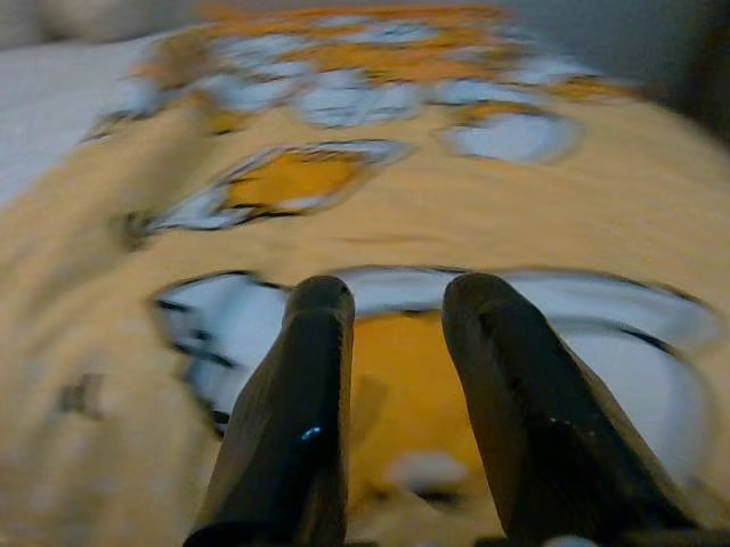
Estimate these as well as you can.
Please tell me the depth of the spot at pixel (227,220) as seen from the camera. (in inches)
Depth: 14.6 in.
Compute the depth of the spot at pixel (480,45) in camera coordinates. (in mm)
Roughly 831 mm.
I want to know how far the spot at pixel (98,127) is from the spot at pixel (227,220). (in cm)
They're about 24.3 cm apart.
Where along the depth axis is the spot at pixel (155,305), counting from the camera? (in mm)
282 mm or so.
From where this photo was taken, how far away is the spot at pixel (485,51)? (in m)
I'd estimate 0.788 m.
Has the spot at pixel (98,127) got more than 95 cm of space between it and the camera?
no
